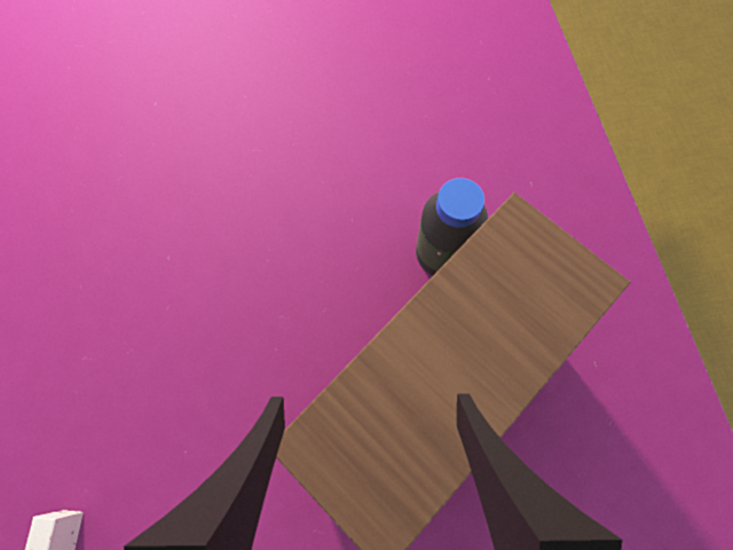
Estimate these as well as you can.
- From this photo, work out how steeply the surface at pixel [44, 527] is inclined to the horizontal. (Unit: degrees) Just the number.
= 0
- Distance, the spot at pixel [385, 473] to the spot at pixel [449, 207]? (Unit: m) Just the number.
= 0.170
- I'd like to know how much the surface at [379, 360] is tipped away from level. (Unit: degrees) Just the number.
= 0
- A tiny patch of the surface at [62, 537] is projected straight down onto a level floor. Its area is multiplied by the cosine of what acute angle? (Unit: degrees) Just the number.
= 90
